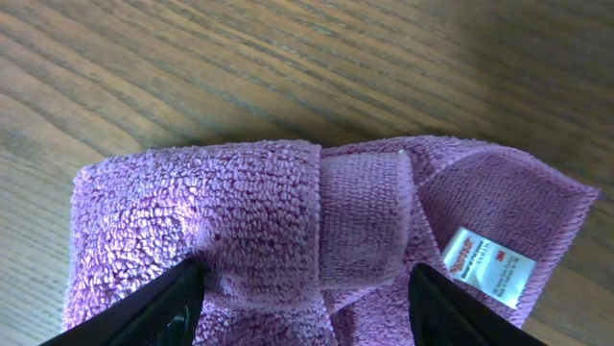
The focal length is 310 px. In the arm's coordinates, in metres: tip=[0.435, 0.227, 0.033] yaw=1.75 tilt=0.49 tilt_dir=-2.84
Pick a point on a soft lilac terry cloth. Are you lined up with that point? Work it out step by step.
Soft lilac terry cloth: pixel (312, 222)
Going straight down, the gripper lands at: (303, 284)
Gap right in the picture: about 0.002 m
Gap up in the picture: about 0.019 m
Picture right, in the arm's axes = (cos(yaw), sin(yaw)) = (cos(1.75), sin(1.75)) = (-0.178, 0.984)
Picture up, in the arm's axes = (-sin(yaw), cos(yaw)) = (-0.984, -0.178)
Move = gap right * picture right + gap up * picture up = 0.002 * (-0.178, 0.984) + 0.019 * (-0.984, -0.178) = (-0.019, -0.001) m
New position = tip + move = (0.435, 0.227) + (-0.019, -0.001) = (0.416, 0.226) m
Distance to move = sqrt((-0.019)^2 + (-0.001)^2) = 0.019 m
Lined up (within 0.02 m)? 0.019 < 0.02, so yes
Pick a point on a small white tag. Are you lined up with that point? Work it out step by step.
Small white tag: pixel (484, 264)
Going straight down, the gripper lands at: (303, 284)
Gap right in the picture: about 0.068 m
Gap up in the picture: about 0.001 m
Picture right, in the arm's axes = (cos(yaw), sin(yaw)) = (cos(1.75), sin(1.75)) = (-0.178, 0.984)
Picture up, in the arm's axes = (-sin(yaw), cos(yaw)) = (-0.984, -0.178)
Move = gap right * picture right + gap up * picture up = 0.068 * (-0.178, 0.984) + 0.001 * (-0.984, -0.178) = (-0.013, 0.067) m
New position = tip + move = (0.435, 0.227) + (-0.013, 0.067) = (0.422, 0.294) m
Distance to move = sqrt((-0.013)^2 + 0.067^2) = 0.068 m
Lined up (within 0.02 m)? 0.068 >= 0.02, so no
